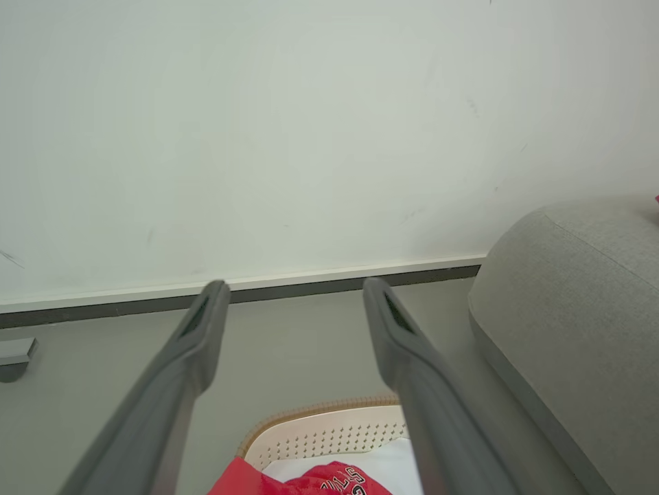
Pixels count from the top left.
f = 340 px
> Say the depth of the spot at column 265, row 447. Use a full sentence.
The camera depth at the spot at column 265, row 447 is 40.7 centimetres.
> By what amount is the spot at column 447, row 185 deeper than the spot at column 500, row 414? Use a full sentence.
The depth gap between the spot at column 500, row 414 and the farther spot at column 447, row 185 is 15.7 centimetres.
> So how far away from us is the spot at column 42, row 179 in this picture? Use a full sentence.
Looking through the camera, the spot at column 42, row 179 is about 52.4 centimetres away.
